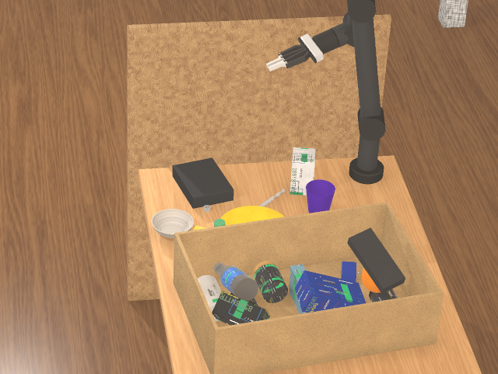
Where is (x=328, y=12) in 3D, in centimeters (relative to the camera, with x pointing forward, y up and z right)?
(693.8, 75.4, 34.6)

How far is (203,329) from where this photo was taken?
4.019 metres

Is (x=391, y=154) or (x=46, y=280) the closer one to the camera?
(x=46, y=280)

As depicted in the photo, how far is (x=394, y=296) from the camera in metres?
4.189

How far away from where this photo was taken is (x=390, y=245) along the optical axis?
435.7cm

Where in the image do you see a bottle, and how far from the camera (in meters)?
(236, 281), 4.024 meters

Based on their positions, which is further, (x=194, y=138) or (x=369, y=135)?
(x=194, y=138)

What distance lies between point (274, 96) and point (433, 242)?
1.032 metres

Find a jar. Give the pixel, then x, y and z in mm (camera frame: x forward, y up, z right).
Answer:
[270,282], at (4209, -251, 56)

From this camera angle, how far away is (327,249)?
437.8cm

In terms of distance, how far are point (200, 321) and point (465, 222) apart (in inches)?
76.26

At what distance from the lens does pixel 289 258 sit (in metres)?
4.355

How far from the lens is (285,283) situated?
422.9 cm

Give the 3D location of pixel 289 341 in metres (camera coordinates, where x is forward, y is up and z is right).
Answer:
(3.985, -0.385, 0.100)

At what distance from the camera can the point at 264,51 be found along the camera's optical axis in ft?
15.808

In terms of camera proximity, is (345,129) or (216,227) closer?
(216,227)

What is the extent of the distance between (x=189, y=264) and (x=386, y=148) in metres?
2.150

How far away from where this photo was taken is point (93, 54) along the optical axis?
258.55 inches

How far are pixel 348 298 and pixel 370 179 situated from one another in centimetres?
71.6
